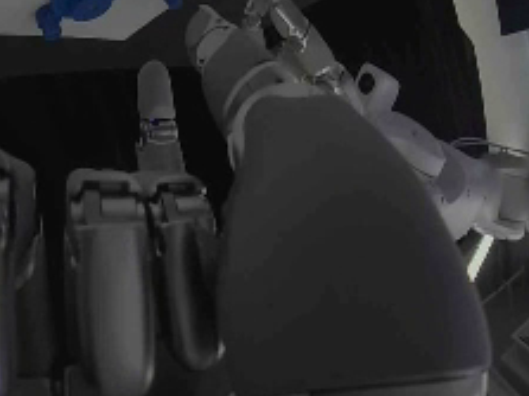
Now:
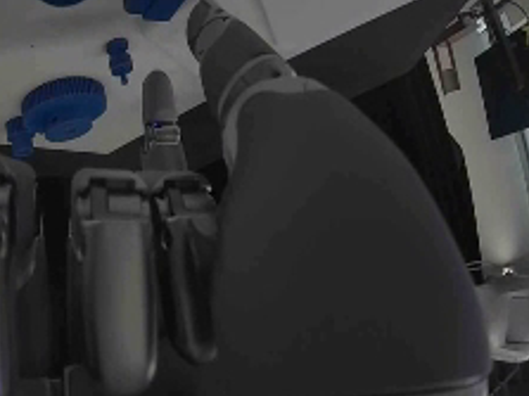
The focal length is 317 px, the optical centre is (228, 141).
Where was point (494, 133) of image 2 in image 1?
[505, 30]
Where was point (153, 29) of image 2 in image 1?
out of view
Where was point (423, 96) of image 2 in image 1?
out of view
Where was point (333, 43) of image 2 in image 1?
out of view
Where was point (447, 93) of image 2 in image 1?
out of view
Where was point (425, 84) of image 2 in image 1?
out of view
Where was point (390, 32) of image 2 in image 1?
out of view
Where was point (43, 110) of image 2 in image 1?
out of view
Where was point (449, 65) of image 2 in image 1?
out of view
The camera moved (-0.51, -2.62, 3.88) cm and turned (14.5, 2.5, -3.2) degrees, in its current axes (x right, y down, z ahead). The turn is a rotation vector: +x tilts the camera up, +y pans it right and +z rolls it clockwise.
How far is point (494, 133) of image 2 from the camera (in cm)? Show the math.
Same point in image 1: (505, 30)
Lens distortion: too large to triangulate
Depth ≈ 125.7 cm
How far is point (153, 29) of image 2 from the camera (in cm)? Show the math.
Same point in image 1: out of view, so can't triangulate
Depth ≈ 17.7 cm
